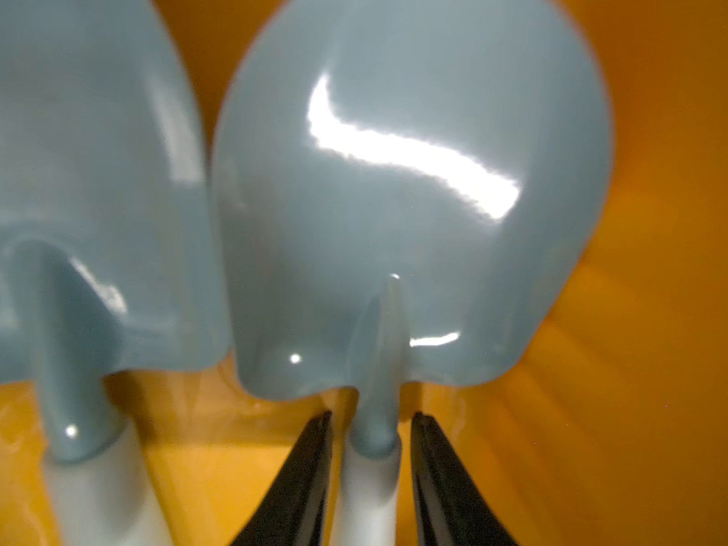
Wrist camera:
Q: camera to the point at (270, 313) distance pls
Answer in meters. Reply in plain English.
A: The point at (270, 313) has a depth from the camera of 0.076 m.
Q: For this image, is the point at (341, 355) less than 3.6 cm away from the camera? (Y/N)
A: N.
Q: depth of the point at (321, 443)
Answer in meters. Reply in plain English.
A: The point at (321, 443) lies at roughly 0.082 m from the camera.
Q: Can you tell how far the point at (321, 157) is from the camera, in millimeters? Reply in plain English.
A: The camera sees the point at (321, 157) at a depth of 61 mm.
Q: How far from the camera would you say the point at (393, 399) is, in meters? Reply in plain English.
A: Looking through the camera, the point at (393, 399) is about 0.083 m away.
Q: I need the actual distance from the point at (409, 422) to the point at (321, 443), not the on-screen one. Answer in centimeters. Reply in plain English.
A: Measured in 3D, the distance from the point at (409, 422) to the point at (321, 443) is 3.2 cm.
